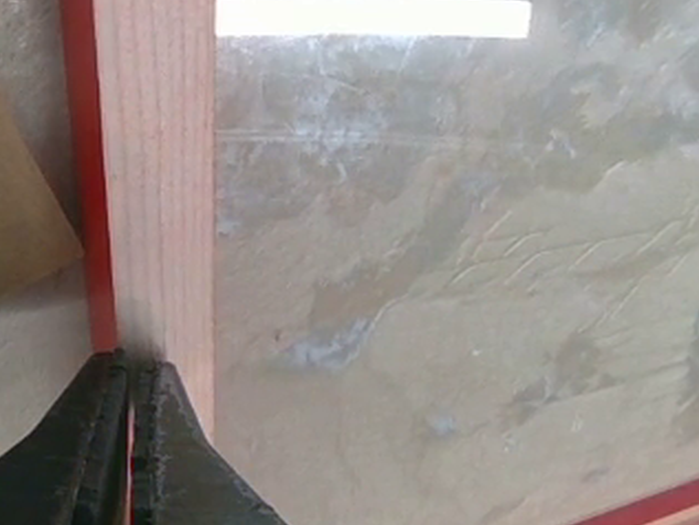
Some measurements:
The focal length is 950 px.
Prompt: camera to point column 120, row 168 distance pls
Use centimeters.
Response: It's roughly 13.0 cm from the lens.

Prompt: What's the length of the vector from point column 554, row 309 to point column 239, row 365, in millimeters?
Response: Around 77 mm.

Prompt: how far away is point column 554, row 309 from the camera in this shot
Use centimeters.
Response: Point column 554, row 309 sits about 22.2 cm away.

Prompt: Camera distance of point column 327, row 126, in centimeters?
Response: Looks like 16.1 cm.

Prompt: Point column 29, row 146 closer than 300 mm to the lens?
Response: Yes.

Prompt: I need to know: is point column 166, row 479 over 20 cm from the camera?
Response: No.

